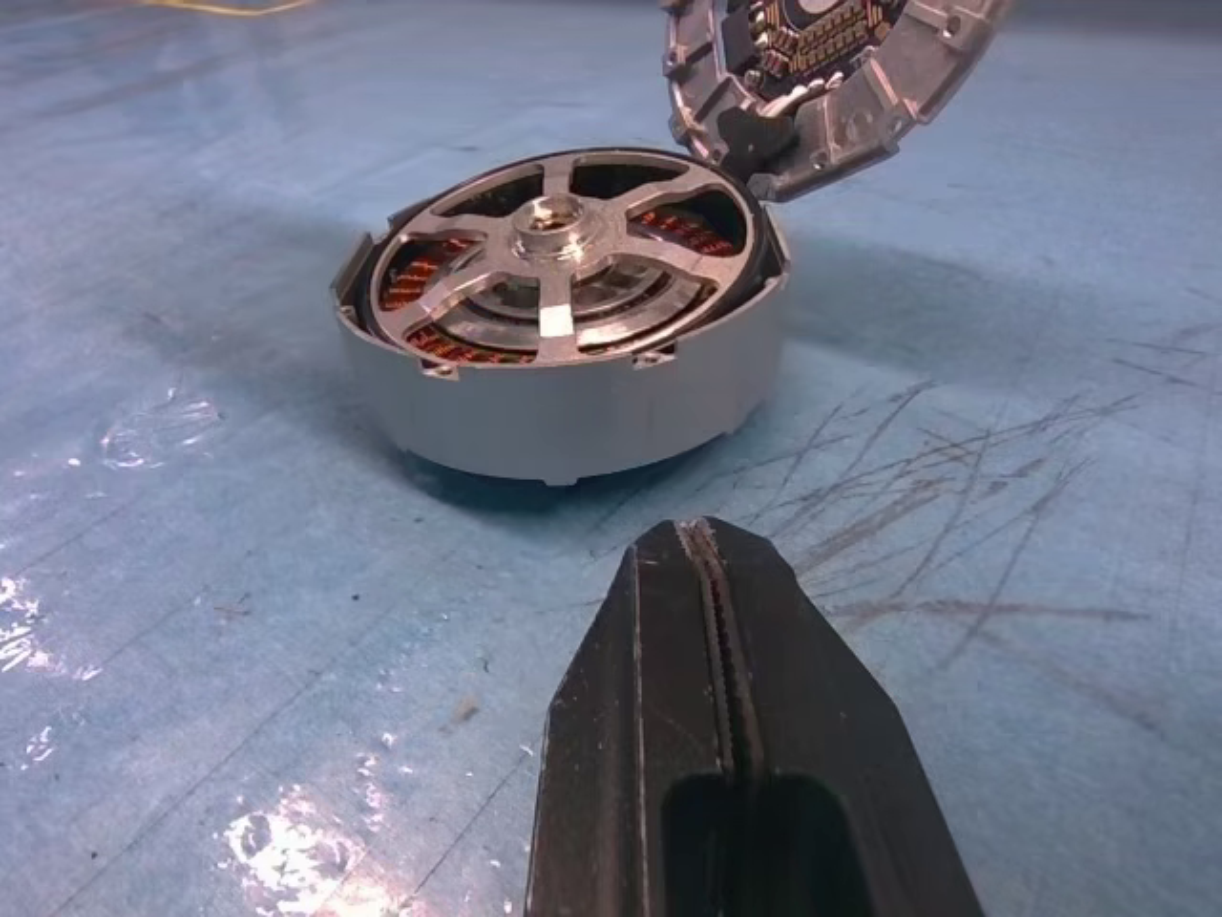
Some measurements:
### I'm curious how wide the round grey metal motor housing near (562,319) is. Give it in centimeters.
8.4 cm

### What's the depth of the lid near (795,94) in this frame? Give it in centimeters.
17.1 cm

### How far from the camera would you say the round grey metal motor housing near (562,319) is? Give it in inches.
5.4 in

